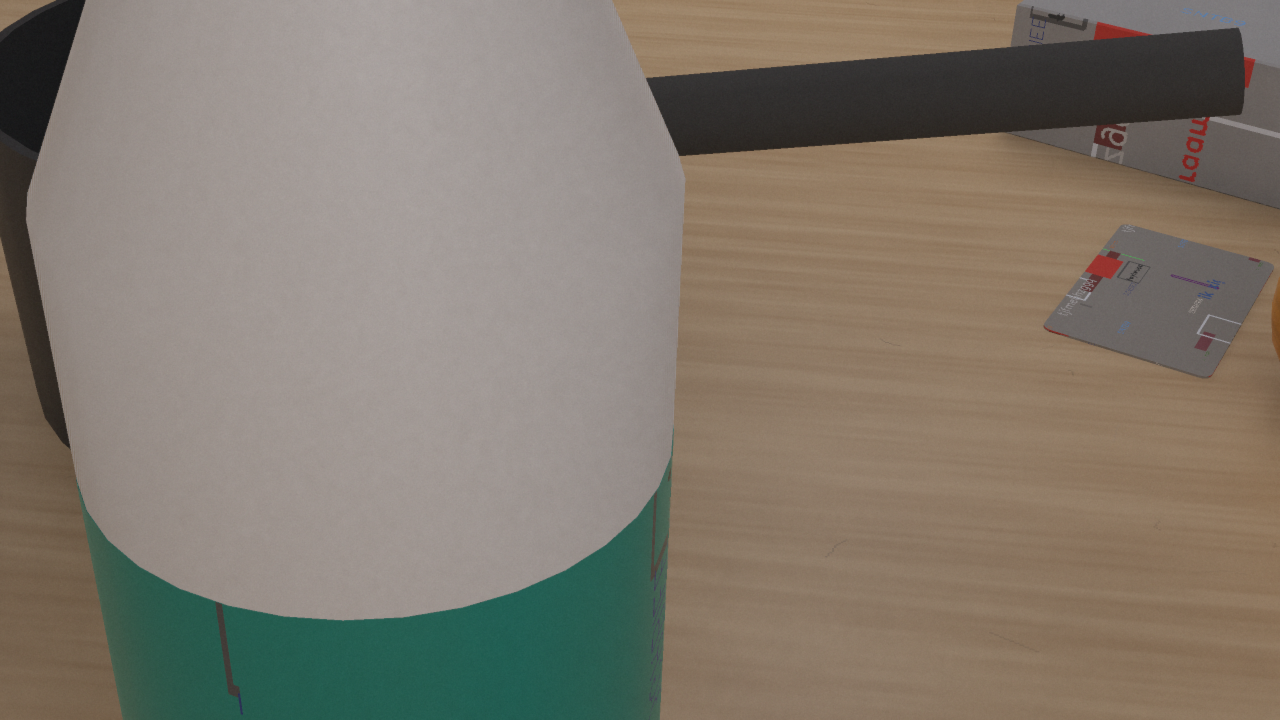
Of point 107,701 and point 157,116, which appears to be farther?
point 107,701

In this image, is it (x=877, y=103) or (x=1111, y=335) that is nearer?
(x=877, y=103)

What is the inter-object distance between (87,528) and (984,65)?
0.929 ft

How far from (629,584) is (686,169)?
427mm

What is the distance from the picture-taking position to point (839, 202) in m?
0.599

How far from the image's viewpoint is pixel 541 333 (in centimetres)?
17.1

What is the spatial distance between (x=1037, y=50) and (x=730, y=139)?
82 mm

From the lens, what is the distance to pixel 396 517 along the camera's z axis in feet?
0.574

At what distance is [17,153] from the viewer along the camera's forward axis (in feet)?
1.315

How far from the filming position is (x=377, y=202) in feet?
0.528

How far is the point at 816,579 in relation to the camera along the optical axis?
0.421m

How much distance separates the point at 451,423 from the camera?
17.1cm

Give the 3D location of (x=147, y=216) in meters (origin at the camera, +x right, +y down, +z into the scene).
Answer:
(-0.049, -0.014, 0.164)

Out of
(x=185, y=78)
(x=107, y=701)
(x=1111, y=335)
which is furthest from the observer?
(x=1111, y=335)

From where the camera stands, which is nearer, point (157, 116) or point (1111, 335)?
point (157, 116)

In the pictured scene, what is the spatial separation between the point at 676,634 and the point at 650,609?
0.192 metres

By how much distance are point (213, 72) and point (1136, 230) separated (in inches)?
18.84

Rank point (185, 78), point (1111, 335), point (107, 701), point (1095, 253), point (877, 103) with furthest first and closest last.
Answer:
point (1095, 253), point (1111, 335), point (877, 103), point (107, 701), point (185, 78)

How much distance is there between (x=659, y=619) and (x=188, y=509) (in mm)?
69

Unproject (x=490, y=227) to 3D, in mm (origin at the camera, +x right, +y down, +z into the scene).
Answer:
(-15, -13, 165)

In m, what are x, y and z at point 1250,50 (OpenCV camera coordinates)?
(0.220, -0.111, 0.592)

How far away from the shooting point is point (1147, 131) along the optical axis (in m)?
0.619

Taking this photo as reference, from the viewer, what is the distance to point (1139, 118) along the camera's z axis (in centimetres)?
41.6
